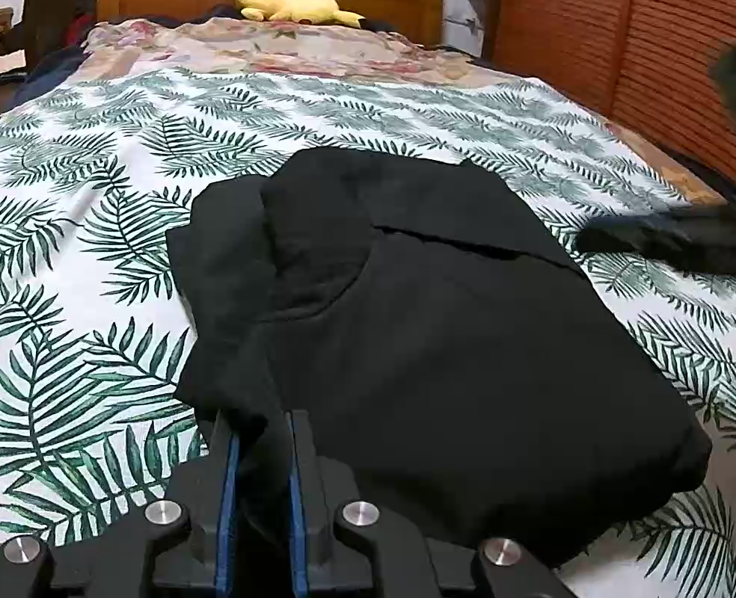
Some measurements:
**Guess how far the point at (173,324) is from the lens. I need it in centimetres. Leave out the unit.**
23.0

**Guess how far the point at (342,130) is from the lens. I need it in centimetres. Leave out the unit.**
57.4

**Guess how far the floral blanket seen at (276,42) is from the lens. I need it in centimetres. Leave out the unit.**
122.3

**Guess how far the point at (519,186) is from the lens. I need it in centimetres. Leave out the unit.**
51.4

**Guess how far the point at (359,532) is from the lens. I need it in centimetres. Leave out the unit.**
7.3

